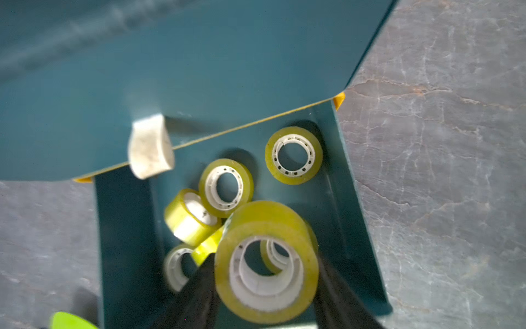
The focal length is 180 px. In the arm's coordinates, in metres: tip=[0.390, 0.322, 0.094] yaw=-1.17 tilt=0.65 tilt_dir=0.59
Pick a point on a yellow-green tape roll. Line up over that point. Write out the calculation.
Yellow-green tape roll: pixel (263, 299)
Spot straight below the gripper: (265, 265)
Error right in the picture: about 0.002 m
Error up in the picture: about -0.008 m
Picture right, in the arm's axes = (cos(yaw), sin(yaw)) = (cos(-1.17), sin(-1.17)) = (0.390, -0.921)
Picture up, in the arm's axes = (-sin(yaw), cos(yaw)) = (0.921, 0.390)
Move = error right * picture right + error up * picture up = 0.002 * (0.390, -0.921) + (-0.008) * (0.921, 0.390) = (-0.007, -0.005) m
Goal = tip + move = (0.390, 0.322) + (-0.007, -0.005) = (0.383, 0.317) m
Distance to move = sqrt((-0.007)^2 + (-0.005)^2) = 0.009 m
Lined up before moving (within 0.02 m)? 0.009 < 0.02, so yes
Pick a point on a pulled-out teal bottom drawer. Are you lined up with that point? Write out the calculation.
Pulled-out teal bottom drawer: pixel (137, 239)
Spot straight below the gripper: (265, 265)
Error right in the picture: about -0.119 m
Error up in the picture: about -0.003 m
Picture right, in the arm's axes = (cos(yaw), sin(yaw)) = (cos(-1.17), sin(-1.17)) = (0.390, -0.921)
Picture up, in the arm's axes = (-sin(yaw), cos(yaw)) = (0.921, 0.390)
Move = error right * picture right + error up * picture up = -0.119 * (0.390, -0.921) + (-0.003) * (0.921, 0.390) = (-0.049, 0.108) m
Goal = tip + move = (0.390, 0.322) + (-0.049, 0.108) = (0.341, 0.430) m
Distance to move = sqrt((-0.049)^2 + 0.108^2) = 0.119 m
Lined up (within 0.02 m)? 0.119 >= 0.02, so no
